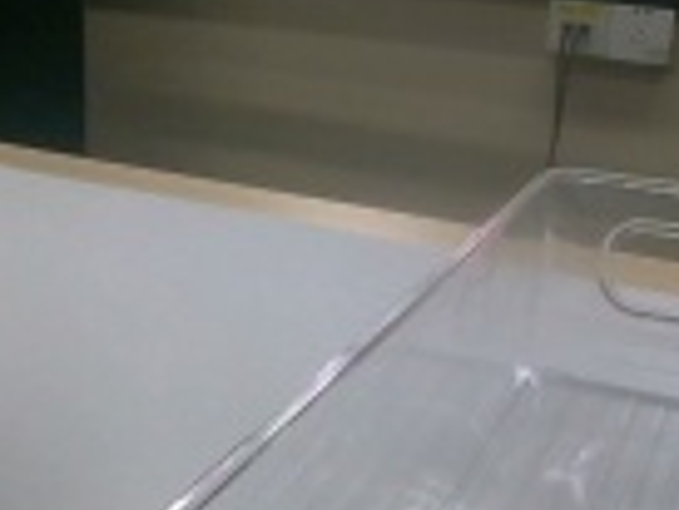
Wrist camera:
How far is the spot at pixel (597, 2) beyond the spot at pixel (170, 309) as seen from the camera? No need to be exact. The spot at pixel (597, 2) is 1.1 m farther back.
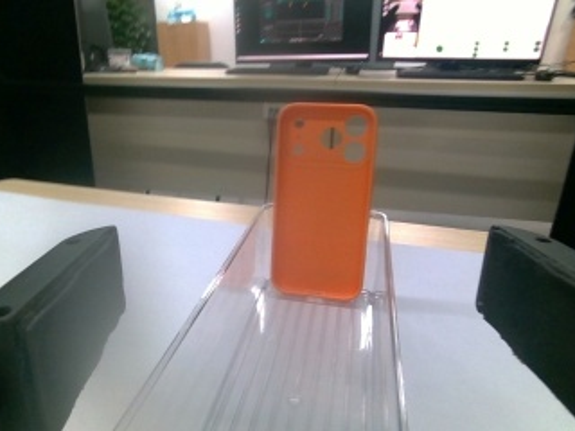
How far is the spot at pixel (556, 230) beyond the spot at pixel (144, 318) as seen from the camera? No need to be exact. The spot at pixel (556, 230) is 0.9 m farther back.
